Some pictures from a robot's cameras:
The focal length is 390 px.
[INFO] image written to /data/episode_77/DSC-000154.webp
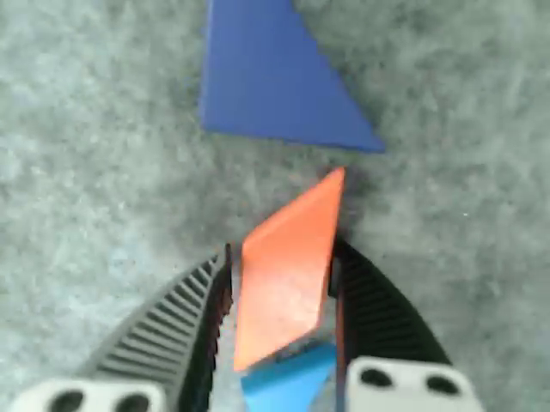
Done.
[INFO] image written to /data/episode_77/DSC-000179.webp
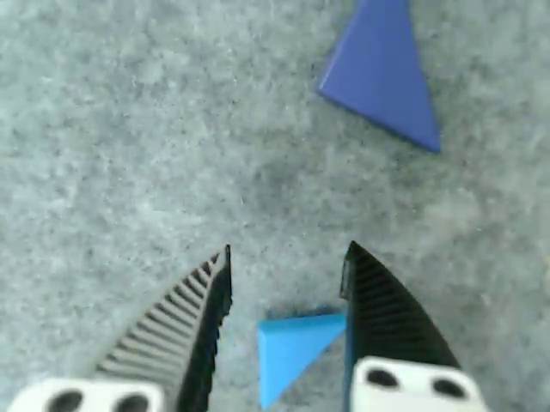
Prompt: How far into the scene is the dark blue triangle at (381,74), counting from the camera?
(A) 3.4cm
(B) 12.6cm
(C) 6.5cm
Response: B

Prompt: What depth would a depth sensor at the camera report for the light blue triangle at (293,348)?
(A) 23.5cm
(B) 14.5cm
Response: B

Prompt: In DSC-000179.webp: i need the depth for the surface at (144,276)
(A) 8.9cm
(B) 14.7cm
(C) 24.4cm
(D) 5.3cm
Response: B

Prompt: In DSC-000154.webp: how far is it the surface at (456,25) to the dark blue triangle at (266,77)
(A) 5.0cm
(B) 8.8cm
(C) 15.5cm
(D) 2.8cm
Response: A

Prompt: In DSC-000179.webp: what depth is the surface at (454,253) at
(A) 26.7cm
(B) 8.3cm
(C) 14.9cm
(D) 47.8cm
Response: C

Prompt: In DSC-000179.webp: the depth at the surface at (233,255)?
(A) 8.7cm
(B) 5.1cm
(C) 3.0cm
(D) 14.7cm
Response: D

